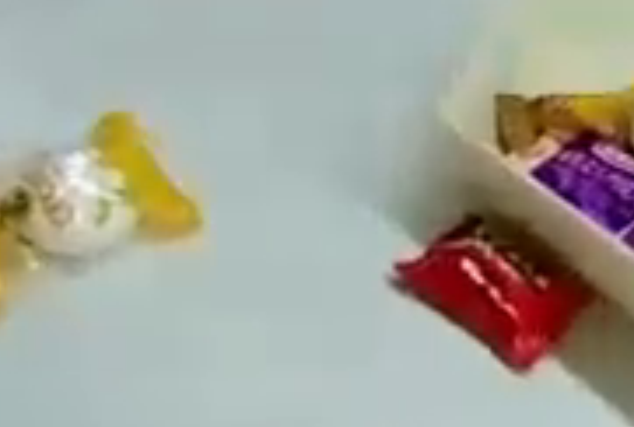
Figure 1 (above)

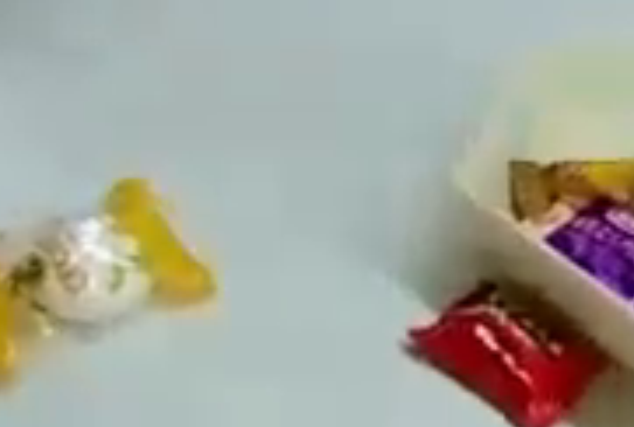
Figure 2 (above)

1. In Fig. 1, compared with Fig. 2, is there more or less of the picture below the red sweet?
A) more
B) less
A)
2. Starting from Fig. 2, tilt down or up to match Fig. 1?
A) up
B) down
B)
